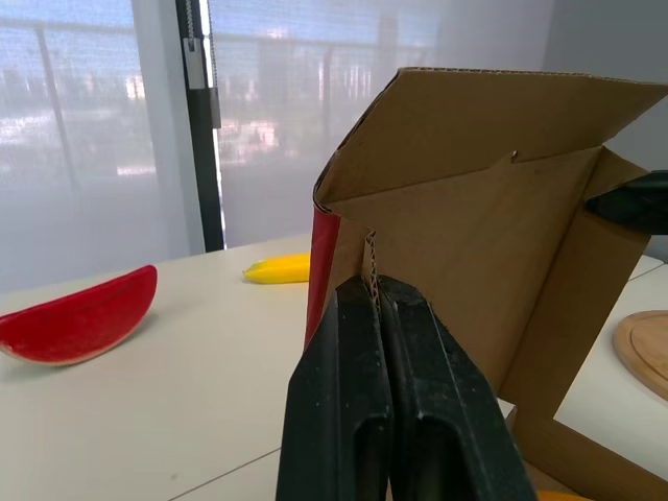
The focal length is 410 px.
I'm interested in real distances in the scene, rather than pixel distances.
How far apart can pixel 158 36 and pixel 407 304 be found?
0.745 metres

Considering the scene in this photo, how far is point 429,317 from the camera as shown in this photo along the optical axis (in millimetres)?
74

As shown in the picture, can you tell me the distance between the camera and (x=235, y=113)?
30.41 inches

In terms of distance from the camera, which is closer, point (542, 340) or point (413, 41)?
point (542, 340)

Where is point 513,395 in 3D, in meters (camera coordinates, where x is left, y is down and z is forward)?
(-0.122, 0.098, 0.283)

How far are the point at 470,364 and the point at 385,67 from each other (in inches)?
35.61

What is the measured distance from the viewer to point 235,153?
2.657ft

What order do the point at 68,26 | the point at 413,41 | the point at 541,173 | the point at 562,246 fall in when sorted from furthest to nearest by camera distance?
1. the point at 413,41
2. the point at 68,26
3. the point at 562,246
4. the point at 541,173

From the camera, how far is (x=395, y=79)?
7.2 centimetres

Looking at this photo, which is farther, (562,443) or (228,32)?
(228,32)

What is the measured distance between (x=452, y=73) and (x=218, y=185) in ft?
2.516

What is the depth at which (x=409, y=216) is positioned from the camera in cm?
12.8

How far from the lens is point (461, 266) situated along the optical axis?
17.0cm

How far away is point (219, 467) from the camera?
0.282m

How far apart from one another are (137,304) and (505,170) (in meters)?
0.381

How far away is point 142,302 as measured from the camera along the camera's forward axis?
0.422 meters

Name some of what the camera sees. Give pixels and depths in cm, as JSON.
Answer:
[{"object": "red watermelon slice", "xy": [78, 318], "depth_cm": 37.8}]

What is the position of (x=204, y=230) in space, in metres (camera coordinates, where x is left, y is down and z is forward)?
(0.257, -0.045, 0.808)
